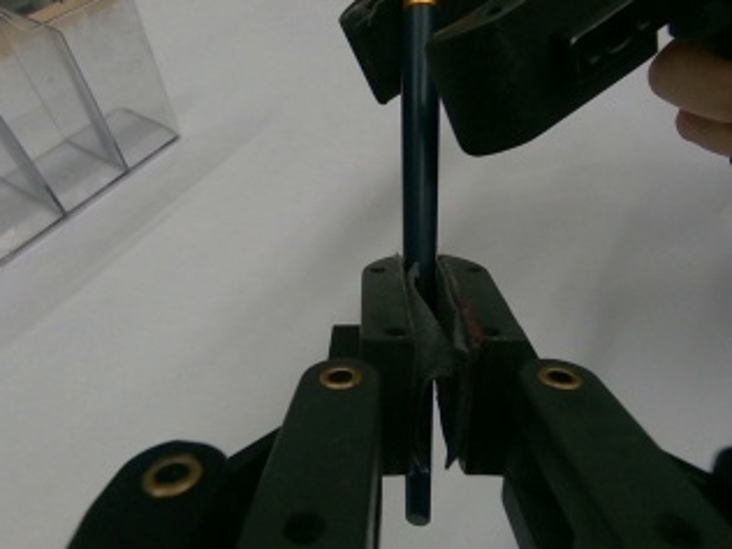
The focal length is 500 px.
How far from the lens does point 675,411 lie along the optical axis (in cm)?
19.1

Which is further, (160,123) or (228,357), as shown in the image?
(160,123)

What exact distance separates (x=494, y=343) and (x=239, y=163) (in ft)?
0.801

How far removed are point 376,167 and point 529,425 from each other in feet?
0.768

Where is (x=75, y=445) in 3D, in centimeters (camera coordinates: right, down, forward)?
(-10.9, 6.4, 18.8)

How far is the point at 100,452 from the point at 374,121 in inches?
9.03

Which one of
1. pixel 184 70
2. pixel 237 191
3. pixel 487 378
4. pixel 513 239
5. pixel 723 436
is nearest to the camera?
pixel 487 378

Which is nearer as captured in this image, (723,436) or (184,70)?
(723,436)

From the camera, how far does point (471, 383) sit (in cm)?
7.7

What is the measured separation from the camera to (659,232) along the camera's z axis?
250mm

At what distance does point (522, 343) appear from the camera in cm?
7.6

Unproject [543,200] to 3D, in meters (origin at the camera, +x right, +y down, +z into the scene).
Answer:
(0.094, -0.039, 0.267)

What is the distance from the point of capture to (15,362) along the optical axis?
0.210 m

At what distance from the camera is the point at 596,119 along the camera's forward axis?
1.024 ft

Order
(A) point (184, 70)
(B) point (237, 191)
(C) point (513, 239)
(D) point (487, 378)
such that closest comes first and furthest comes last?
(D) point (487, 378) < (C) point (513, 239) < (B) point (237, 191) < (A) point (184, 70)

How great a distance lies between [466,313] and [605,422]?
0.028 metres

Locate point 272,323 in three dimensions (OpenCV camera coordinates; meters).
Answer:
(-0.041, 0.021, 0.221)

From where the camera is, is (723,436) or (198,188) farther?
(198,188)

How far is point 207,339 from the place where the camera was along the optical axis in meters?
0.216

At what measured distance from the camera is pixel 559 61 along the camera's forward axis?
0.085 m

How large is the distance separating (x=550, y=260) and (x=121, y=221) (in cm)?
21.7

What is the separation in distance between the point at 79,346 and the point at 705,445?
0.824ft

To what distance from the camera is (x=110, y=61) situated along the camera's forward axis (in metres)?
0.245
